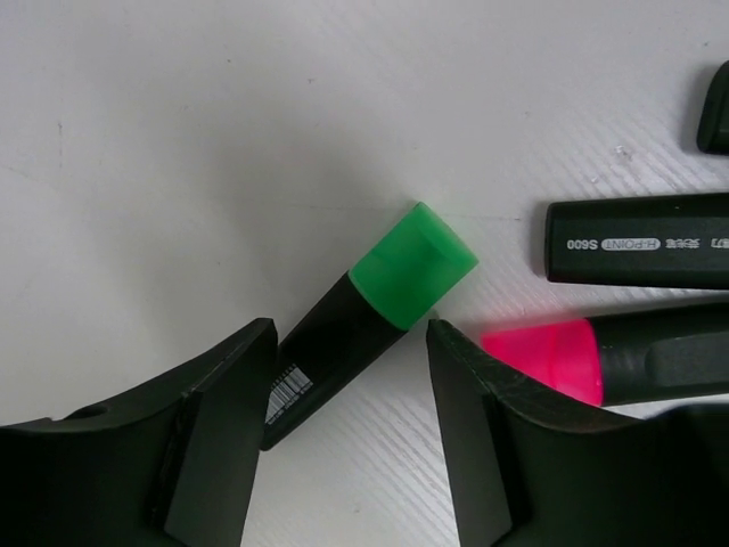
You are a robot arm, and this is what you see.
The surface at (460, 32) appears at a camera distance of 0.135 m.
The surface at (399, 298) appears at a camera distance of 0.136 m.
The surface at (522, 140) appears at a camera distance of 0.136 m.
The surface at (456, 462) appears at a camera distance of 0.106 m.
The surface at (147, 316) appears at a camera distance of 0.177 m.
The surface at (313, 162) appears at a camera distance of 0.151 m.
